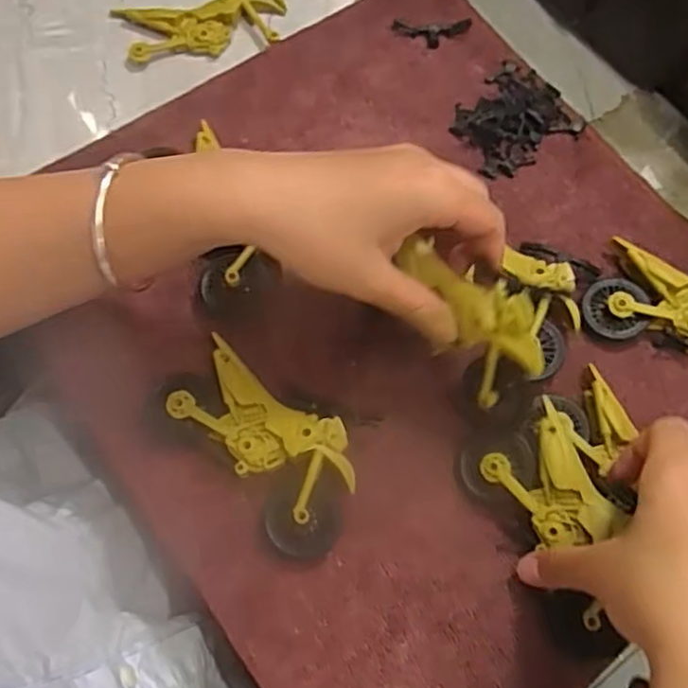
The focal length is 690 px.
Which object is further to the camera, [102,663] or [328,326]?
[328,326]

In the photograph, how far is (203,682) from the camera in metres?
0.377

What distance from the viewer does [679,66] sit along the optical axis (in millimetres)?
440

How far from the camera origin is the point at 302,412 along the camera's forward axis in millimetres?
346

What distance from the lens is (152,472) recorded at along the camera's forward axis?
34.4cm

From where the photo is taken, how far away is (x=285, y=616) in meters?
0.323

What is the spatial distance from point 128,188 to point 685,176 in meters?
0.331

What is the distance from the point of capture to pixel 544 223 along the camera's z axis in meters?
0.407

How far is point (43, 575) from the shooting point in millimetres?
316

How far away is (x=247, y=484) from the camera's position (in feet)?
1.127

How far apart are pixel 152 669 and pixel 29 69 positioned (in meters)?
0.362

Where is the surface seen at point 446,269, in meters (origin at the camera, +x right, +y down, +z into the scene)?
(0.049, -0.035, 0.335)

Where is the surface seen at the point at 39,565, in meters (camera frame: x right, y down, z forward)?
(-0.142, 0.104, 0.317)

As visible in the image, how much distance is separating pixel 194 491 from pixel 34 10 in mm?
333

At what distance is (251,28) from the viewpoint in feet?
1.498

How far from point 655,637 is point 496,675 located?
0.331 ft

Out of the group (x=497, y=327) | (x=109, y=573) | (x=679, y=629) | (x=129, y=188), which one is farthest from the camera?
(x=109, y=573)

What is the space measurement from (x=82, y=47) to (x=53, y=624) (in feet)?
1.134

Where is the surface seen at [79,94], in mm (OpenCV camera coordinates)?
(-161, -151, 438)

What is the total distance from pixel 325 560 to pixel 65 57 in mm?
348

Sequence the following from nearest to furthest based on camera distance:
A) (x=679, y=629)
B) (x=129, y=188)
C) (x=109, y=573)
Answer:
1. (x=679, y=629)
2. (x=129, y=188)
3. (x=109, y=573)

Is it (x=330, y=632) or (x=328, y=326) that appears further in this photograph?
(x=328, y=326)

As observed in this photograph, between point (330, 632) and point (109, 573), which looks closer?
point (330, 632)
